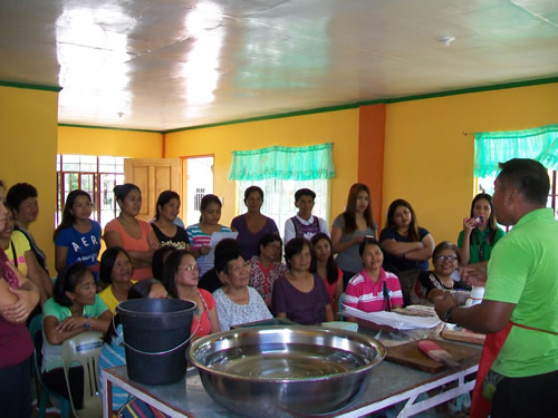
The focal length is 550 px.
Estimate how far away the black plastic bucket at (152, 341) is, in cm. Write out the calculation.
Edge pixels: (157, 298), (157, 385)
True size: about 26.8 cm
Size in pixels = 385 - 298 = 87 px
Depth = focal length * true size / size in pixels = 550 * 26.8 / 87 = 169.4 cm
